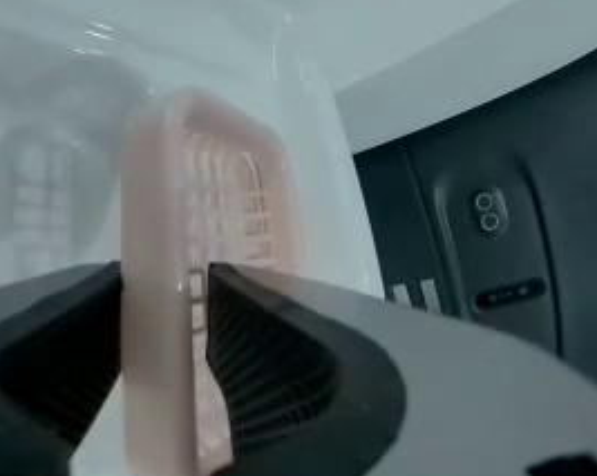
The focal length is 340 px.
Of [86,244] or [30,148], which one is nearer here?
[30,148]

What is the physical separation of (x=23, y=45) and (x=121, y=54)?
40mm

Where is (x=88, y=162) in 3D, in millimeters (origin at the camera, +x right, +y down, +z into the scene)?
(-88, -28, 124)

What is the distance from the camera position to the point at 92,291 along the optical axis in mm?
91

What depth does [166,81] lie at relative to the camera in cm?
12.4

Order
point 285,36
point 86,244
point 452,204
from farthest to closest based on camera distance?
point 452,204
point 285,36
point 86,244

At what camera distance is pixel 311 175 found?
18.1 cm

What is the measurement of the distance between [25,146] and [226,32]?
0.379 ft

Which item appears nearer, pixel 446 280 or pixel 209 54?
pixel 209 54

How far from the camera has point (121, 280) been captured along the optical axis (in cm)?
10.4

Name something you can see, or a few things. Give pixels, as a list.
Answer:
- pink lattice basket (211, 217)

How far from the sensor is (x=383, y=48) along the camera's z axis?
18.2cm

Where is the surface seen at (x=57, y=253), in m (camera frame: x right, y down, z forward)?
(-0.100, 0.014, 0.125)

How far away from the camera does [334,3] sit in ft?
0.620

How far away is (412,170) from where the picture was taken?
1.535 feet

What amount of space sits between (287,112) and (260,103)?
18 mm

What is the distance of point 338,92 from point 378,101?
0.171ft

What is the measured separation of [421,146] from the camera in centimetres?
45.2
